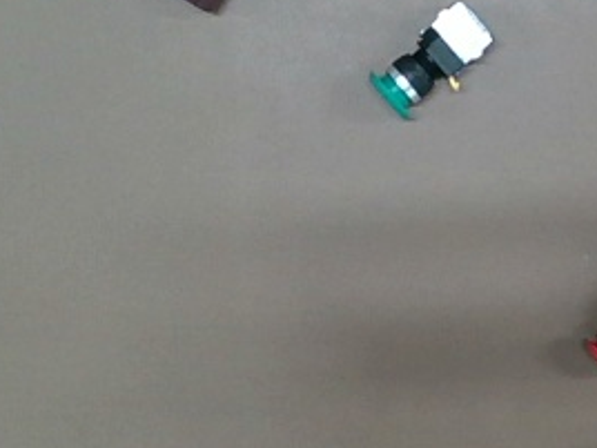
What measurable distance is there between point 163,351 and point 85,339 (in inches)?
2.16

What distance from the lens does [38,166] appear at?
2.014 ft

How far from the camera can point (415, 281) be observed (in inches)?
22.99

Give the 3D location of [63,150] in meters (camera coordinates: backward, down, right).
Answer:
(-0.609, -0.050, -0.155)

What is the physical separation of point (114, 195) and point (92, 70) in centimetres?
8.4

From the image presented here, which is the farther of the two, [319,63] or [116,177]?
[116,177]

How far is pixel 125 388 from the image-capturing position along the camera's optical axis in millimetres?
633

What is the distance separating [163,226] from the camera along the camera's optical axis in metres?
0.607

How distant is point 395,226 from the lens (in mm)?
579

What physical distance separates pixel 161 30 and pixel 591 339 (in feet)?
1.164

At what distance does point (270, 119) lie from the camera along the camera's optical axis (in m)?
0.580

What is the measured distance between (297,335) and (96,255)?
147 millimetres

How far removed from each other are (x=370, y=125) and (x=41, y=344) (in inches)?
10.89

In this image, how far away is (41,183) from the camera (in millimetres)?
616

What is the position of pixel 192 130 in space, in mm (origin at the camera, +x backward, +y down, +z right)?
(-591, -63, -68)

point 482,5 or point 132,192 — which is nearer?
point 482,5

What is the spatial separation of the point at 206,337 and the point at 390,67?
227 millimetres

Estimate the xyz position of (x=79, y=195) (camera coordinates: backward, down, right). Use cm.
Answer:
(-61.3, -2.0, -14.5)

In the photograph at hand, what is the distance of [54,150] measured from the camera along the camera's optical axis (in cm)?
61.0

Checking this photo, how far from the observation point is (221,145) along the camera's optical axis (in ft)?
1.934
